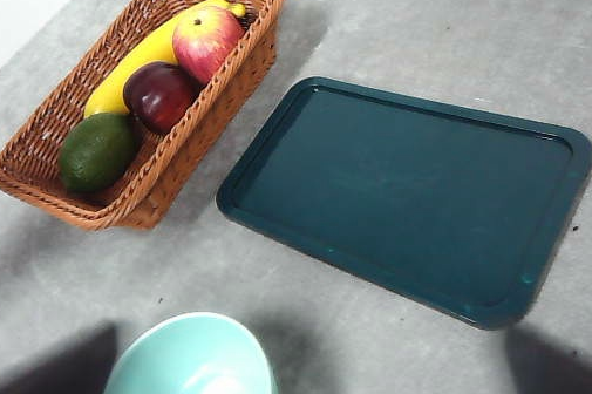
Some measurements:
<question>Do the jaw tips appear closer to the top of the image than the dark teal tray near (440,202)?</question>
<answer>no</answer>
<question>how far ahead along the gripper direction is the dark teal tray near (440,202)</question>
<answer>26.0 centimeters</answer>
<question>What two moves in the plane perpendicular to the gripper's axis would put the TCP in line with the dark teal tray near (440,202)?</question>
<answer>9.5 centimeters to the right, 6.6 centimeters down</answer>
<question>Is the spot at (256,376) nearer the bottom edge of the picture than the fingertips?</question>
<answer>yes</answer>
